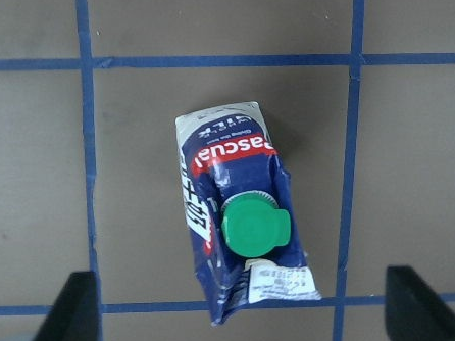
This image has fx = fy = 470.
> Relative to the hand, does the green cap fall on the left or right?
right
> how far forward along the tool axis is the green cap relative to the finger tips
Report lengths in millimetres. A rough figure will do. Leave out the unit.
78
